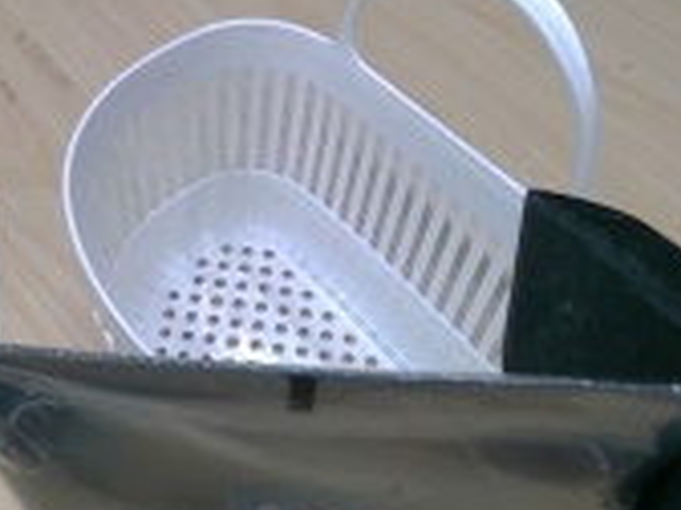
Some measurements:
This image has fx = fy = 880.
shallower of the white basket seen at (281,224) and pixel (119,38)	the white basket seen at (281,224)
more remote of pixel (79,14) and pixel (70,172)	pixel (79,14)
measured depth of pixel (241,103)	12.3 inches
Euclidean pixel (662,159)–the white basket seen at (281,224)	6.9 inches
Distance (pixel (79,14), pixel (70,172))	8.8 inches
pixel (662,159) distance to camera	16.4 inches
estimated depth of pixel (253,78)	12.0 inches
camera depth of pixel (147,147)	11.7 inches
